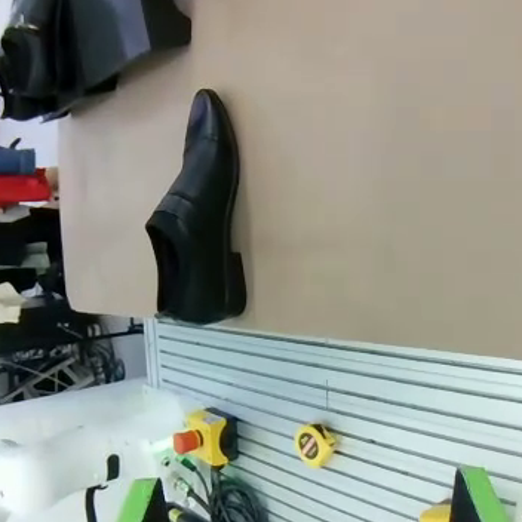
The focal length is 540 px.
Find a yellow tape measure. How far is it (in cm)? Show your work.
Location: (316, 442)
Endpoints: (298, 429), (328, 458)
Size in the image = sqrt((328 - 298)**2 + (458 - 429)**2) = 42 px
Physical size ~ 6.1 cm
Depth = focal length * physical size / size in the image = 540 * 6.1 / 42 = 78.4 cm
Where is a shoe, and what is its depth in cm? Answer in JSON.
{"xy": [200, 272], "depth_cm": 57.8}
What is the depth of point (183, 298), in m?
0.575
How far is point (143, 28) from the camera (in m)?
0.589
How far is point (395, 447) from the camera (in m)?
0.671
